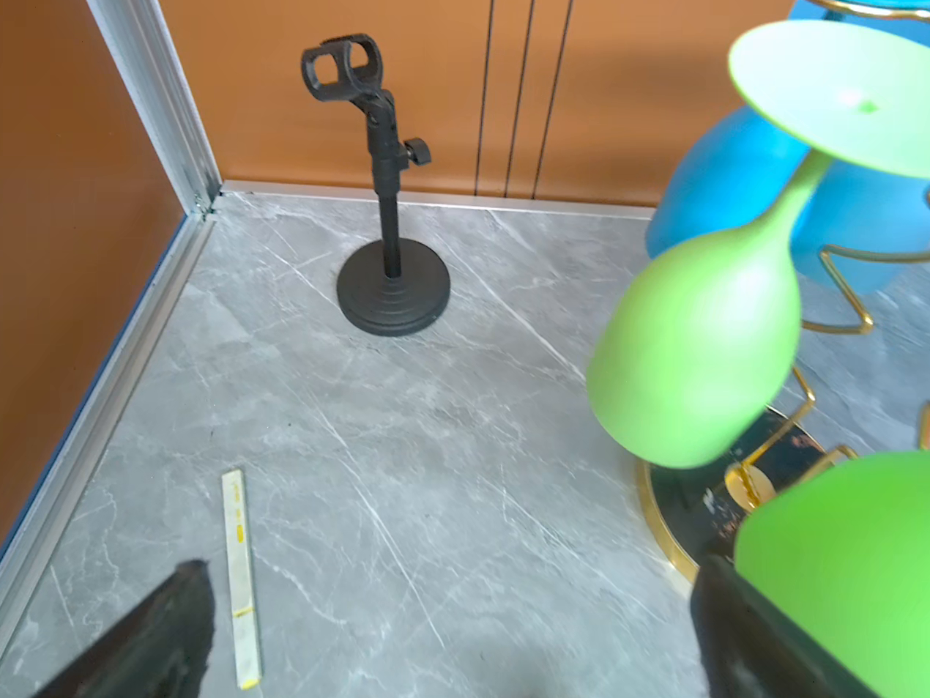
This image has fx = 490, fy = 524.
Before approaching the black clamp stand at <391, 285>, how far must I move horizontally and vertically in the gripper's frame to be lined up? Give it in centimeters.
You'd move 5.5 cm to the left and 10.8 cm down.

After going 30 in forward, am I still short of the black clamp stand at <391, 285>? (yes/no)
no

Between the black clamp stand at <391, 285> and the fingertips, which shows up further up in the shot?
In the shot, the black clamp stand at <391, 285> appears further up.

